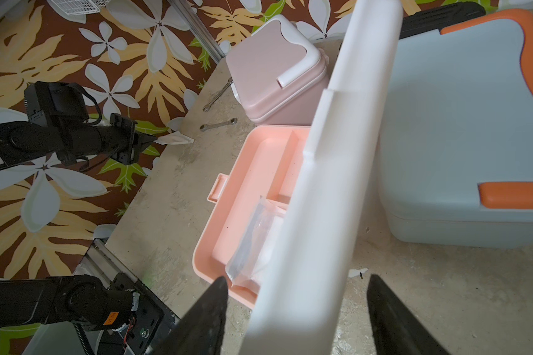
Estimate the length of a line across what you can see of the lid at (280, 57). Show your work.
Actual size ≈ 14.6 cm
Edges: (237, 91), (306, 38)
Size in the image = √((306 − 237)² + (91 − 38)²) = 87 px
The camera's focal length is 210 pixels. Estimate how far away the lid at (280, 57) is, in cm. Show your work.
Distance from the camera = focal length × actual size / size in the image = 210 × 14.6 / 87 = 35.2 cm
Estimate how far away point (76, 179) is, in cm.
57.8
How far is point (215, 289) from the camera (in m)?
0.084
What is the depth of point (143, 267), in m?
0.499
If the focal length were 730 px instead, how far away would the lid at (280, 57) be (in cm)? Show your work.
Distance from the camera = focal length × actual size / size in the image = 730 × 14.6 / 87 = 122.5 cm
